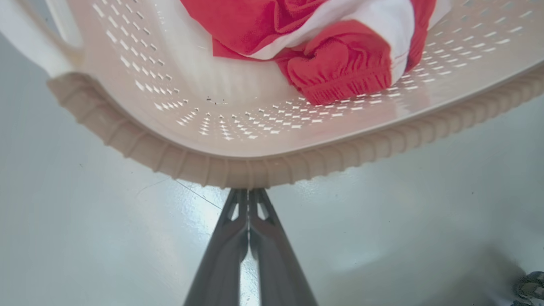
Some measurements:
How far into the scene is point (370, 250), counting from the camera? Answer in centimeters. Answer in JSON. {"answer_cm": 30.1}
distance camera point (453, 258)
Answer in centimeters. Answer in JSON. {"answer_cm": 33.6}
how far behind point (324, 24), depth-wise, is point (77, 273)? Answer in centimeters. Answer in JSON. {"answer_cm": 7.8}
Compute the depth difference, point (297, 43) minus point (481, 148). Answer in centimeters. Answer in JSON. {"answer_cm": -14.9}
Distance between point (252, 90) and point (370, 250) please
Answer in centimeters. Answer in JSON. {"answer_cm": 23.9}
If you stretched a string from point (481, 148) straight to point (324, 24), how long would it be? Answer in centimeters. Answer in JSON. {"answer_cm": 29.0}
